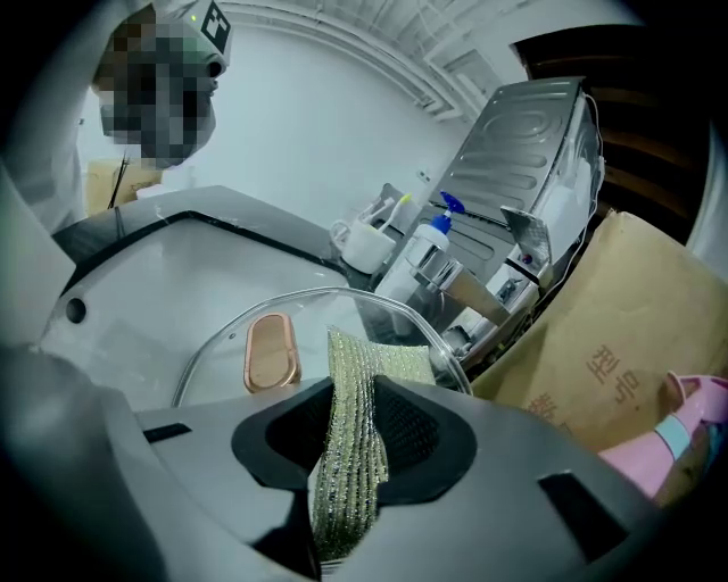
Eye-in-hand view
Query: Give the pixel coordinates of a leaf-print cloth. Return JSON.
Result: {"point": null}
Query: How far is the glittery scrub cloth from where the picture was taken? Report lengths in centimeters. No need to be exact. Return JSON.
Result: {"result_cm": 9}
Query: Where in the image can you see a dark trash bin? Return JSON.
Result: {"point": null}
